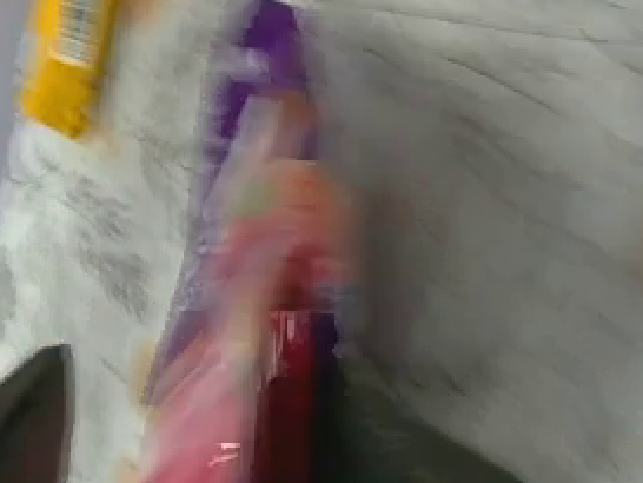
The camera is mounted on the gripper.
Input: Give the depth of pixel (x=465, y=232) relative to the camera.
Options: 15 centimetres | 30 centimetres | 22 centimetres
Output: 22 centimetres
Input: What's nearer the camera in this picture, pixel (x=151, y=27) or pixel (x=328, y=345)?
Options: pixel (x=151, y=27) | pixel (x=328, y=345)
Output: pixel (x=328, y=345)
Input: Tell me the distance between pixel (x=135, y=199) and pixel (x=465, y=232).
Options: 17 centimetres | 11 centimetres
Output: 17 centimetres
